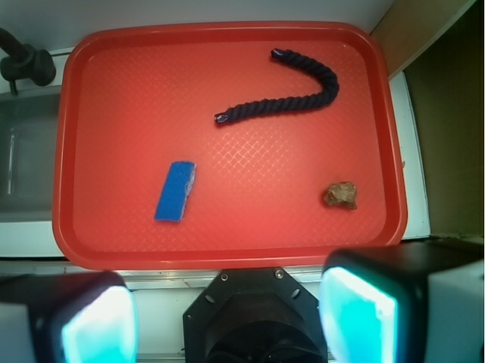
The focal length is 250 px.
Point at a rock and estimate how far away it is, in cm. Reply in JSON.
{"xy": [341, 194], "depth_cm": 26.5}
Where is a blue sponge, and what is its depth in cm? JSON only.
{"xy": [176, 190], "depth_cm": 27.3}
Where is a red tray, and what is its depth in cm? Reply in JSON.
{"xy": [114, 114], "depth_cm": 29.9}
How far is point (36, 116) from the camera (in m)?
0.30
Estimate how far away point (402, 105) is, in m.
0.31
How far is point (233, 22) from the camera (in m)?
0.31
